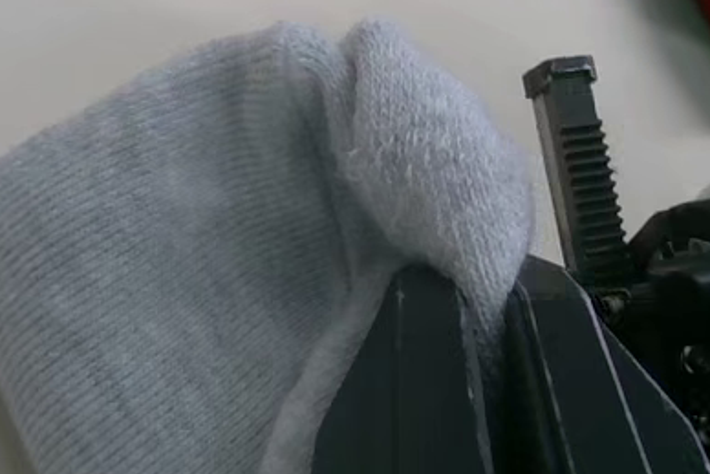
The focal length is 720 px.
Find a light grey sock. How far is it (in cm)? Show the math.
Location: (172, 266)
Endpoints: (32, 460), (528, 188)
Size in pixels = √((528 − 32)² + (460 − 188)²) = 566 px
Real size ≈ 6.9 cm
Distance from the camera = focal length × real size ÷ size in pixels = 720 × 6.9 ÷ 566 = 8.8 cm
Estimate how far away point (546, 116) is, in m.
0.141
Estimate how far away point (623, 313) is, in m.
0.099
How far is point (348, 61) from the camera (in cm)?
10.0
